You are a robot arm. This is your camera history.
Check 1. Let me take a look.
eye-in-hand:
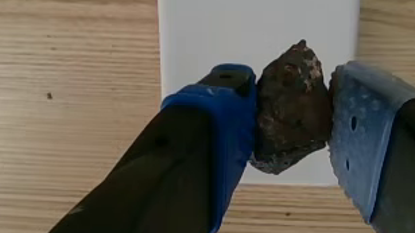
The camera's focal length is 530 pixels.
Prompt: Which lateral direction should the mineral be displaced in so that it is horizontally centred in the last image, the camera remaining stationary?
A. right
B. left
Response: B

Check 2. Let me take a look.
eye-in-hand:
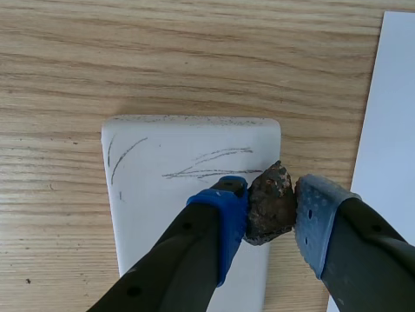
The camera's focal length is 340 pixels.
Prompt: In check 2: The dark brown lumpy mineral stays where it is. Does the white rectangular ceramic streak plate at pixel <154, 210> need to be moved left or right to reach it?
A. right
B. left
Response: A

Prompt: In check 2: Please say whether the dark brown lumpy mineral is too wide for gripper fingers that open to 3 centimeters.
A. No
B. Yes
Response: A

